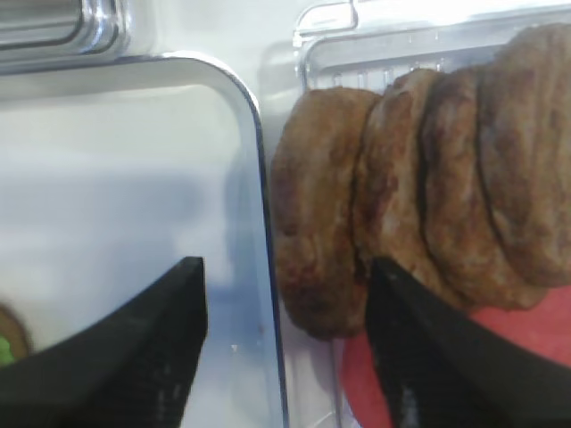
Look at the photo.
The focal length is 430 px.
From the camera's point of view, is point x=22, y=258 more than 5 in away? Yes.
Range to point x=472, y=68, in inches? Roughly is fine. 6 in from the camera.
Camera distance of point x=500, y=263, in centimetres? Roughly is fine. About 14 cm from the camera.
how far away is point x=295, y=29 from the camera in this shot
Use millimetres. The depth is 185 mm.
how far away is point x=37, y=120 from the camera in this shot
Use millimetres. 195 mm.
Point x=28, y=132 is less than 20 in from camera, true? Yes.
